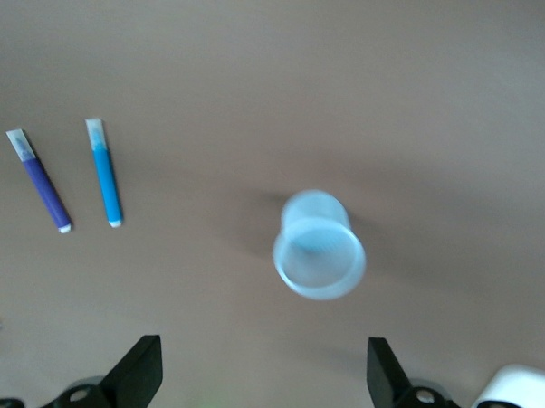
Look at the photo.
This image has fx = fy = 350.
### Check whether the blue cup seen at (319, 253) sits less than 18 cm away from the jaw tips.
no

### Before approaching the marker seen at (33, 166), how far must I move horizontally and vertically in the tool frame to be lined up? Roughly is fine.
30 cm to the left; 9 cm up

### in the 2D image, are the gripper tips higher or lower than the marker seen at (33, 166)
lower

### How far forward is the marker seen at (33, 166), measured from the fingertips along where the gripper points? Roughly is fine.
approx. 26 cm

